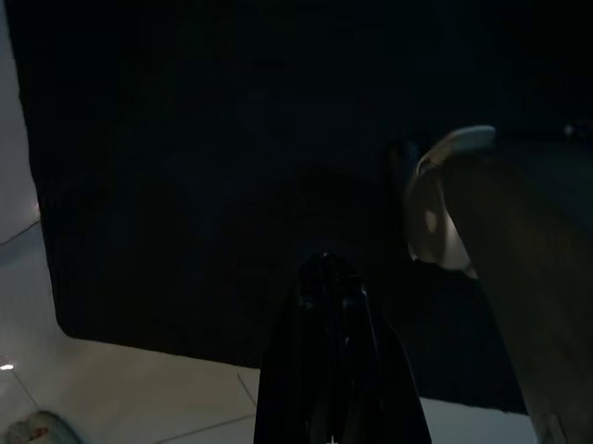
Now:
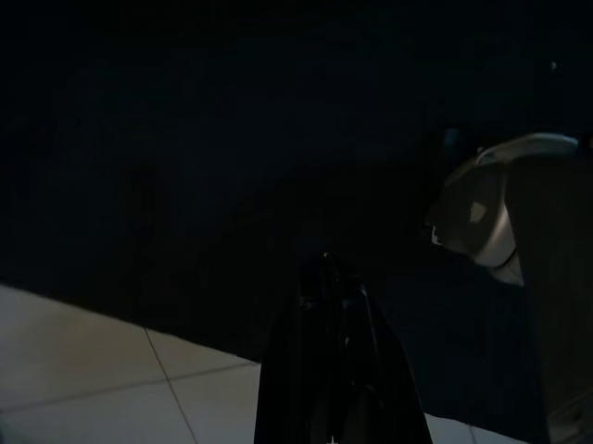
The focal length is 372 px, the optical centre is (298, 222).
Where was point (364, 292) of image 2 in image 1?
on the gripper
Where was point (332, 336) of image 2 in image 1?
on the gripper
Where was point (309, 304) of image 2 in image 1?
on the gripper
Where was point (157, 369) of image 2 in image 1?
[254, 403]
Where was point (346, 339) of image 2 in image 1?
on the gripper
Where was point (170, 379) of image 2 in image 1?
hidden
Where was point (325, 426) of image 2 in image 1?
on the gripper
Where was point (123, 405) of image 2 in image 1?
out of view
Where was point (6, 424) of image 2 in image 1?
out of view
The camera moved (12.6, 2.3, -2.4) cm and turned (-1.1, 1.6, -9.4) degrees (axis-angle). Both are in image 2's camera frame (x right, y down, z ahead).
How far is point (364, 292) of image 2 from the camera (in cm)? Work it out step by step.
In image 1: it moves with the camera, so can't triangulate
Depth by eye ~ 8.4 cm
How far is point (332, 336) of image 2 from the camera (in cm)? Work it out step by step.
In image 1: it moves with the camera, so can't triangulate
Depth by eye ~ 7.3 cm
